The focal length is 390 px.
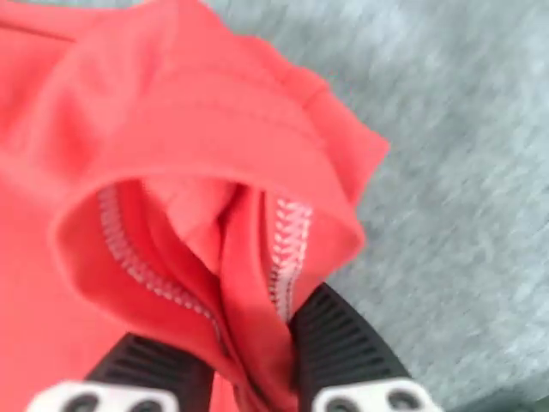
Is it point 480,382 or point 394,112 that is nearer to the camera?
point 394,112

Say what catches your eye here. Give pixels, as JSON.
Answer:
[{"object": "red shirt", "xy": [172, 112]}]

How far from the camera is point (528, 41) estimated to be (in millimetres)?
139

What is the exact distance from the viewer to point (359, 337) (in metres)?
0.093

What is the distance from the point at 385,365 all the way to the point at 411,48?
102mm

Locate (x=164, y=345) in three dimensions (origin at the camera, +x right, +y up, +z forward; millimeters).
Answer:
(-28, -32, 91)

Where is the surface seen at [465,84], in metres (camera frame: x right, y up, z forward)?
(0.065, 0.043, 0.138)

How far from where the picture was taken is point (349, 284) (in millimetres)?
149

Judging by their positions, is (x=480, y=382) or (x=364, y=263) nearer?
(x=364, y=263)

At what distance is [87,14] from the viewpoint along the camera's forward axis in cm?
10.9

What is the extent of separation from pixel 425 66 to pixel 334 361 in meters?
0.103

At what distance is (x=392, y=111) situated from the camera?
13.6 centimetres

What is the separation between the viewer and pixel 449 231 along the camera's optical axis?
0.497 ft

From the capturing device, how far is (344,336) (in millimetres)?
94

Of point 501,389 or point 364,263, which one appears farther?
point 501,389

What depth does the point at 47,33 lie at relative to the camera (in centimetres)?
10.9
